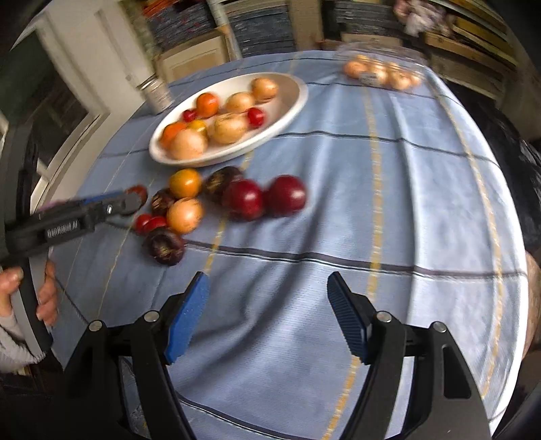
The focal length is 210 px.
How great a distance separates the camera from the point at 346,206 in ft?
0.62

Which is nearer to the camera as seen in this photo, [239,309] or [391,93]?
[239,309]

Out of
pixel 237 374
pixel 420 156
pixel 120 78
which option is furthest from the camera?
pixel 120 78

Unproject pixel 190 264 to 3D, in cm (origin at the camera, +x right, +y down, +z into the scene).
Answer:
(-7.9, 4.3, 20.2)

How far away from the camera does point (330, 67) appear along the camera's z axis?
0.35 meters

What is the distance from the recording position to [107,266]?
233 millimetres

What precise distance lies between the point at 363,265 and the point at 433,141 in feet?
0.68

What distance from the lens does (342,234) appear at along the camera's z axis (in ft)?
0.58

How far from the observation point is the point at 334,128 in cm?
24.6

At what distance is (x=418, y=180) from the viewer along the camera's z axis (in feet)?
0.59

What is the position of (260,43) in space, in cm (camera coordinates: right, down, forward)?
(-4.2, -114.5, 96.1)

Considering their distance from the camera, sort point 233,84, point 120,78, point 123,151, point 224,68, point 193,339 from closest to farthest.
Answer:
1. point 193,339
2. point 233,84
3. point 123,151
4. point 224,68
5. point 120,78

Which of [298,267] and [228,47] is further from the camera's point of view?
[228,47]

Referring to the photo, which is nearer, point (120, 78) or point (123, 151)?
point (123, 151)

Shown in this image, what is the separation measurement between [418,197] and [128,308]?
1.142ft

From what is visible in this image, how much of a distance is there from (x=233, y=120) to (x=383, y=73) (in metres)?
0.30

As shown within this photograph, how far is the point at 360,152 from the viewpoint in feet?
0.71

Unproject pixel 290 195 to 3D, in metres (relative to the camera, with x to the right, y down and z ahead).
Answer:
(0.020, -0.023, 0.176)

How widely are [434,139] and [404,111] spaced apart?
0.07m

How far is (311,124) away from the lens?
10.16 inches

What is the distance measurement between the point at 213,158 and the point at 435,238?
244 millimetres

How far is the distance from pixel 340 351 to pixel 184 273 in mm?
164

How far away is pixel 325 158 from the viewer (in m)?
0.22
